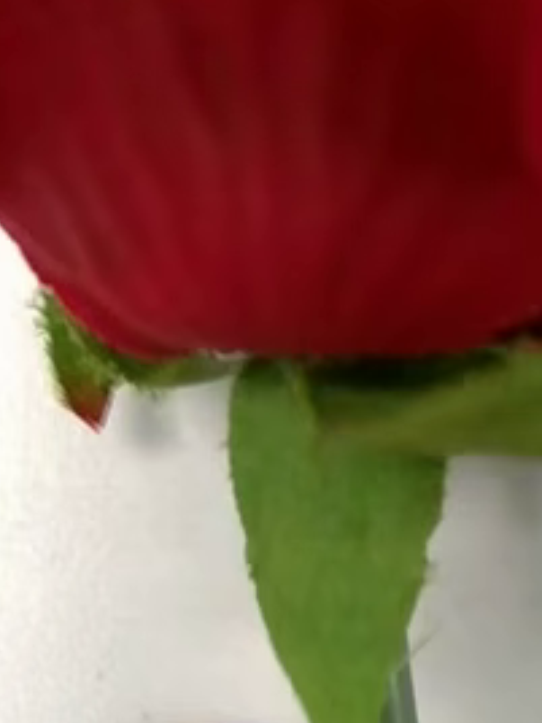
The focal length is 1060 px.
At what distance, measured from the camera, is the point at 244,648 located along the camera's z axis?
0.360 ft

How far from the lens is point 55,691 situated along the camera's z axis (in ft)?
0.37

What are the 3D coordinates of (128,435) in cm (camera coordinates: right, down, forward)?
(-1.5, 0.8, 11.4)

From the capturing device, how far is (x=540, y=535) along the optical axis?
104mm

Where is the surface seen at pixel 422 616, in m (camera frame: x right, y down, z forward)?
(0.015, 0.026, 0.106)

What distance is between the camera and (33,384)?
0.381 feet

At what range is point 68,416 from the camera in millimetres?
115

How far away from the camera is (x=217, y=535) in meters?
0.11

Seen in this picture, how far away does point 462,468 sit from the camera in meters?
0.11

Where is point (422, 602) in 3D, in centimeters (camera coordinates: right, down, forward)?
(1.5, 2.5, 10.6)

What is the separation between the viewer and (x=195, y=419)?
0.368 feet

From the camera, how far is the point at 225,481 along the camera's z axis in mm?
111
